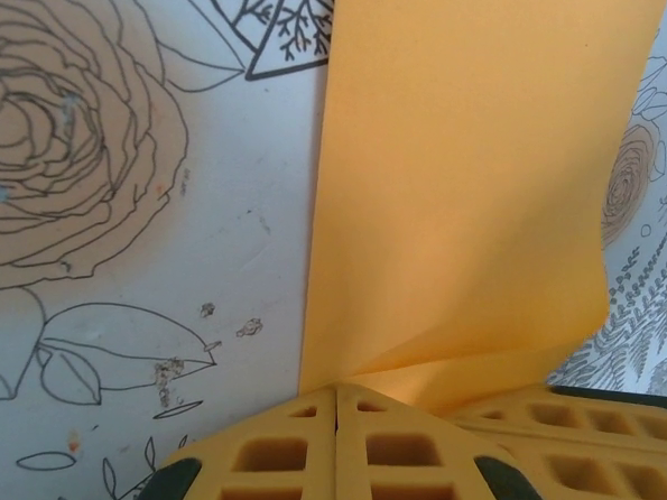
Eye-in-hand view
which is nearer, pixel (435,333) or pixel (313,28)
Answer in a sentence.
Between pixel (435,333) and pixel (313,28), the one closer to the camera is pixel (313,28).
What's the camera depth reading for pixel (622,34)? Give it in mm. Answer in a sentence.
The estimated depth of pixel (622,34) from the camera is 101 mm.
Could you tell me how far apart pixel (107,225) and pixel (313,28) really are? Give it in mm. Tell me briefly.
From pixel (107,225) to pixel (313,28) it is 39 mm.
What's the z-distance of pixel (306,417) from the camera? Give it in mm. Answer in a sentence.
In this image, the depth of pixel (306,417) is roughly 77 mm.
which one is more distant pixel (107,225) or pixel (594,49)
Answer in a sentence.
Checking pixel (107,225) against pixel (594,49), the farther from the camera turns out to be pixel (594,49).
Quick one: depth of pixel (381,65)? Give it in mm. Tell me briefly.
The picture puts pixel (381,65) at a depth of 69 mm.
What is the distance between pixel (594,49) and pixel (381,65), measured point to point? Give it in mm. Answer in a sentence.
The segment joining pixel (594,49) and pixel (381,65) has a length of 60 mm.
